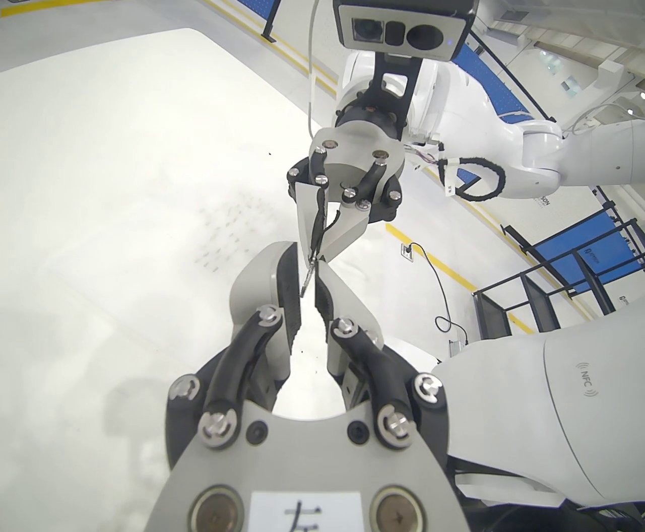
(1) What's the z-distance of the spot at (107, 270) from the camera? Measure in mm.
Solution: From the viewpoint of this photo, the spot at (107, 270) is 219 millimetres away.
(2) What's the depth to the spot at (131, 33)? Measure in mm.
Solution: The camera is separated from the spot at (131, 33) by 1358 millimetres.
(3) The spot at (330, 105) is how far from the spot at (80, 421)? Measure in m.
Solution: Straight-line distance, the spot at (80, 421) to the spot at (330, 105): 2.862 metres.
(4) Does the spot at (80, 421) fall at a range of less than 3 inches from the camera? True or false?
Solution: false
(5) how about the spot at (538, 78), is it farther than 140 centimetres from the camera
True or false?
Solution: true
